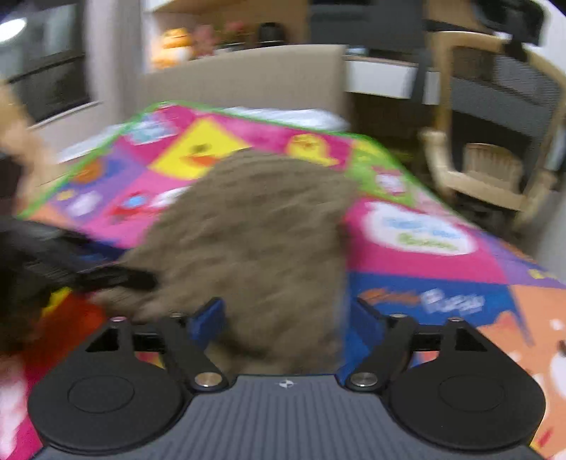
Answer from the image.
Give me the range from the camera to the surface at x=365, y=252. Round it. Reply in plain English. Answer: It's roughly 10in from the lens.
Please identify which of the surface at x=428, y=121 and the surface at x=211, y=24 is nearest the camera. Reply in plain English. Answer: Should be the surface at x=428, y=121.
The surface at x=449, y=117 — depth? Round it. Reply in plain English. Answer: Depth: 25in.
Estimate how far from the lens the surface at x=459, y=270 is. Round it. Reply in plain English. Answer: 9in.
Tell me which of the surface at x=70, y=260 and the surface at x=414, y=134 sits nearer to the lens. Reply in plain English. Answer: It's the surface at x=70, y=260.
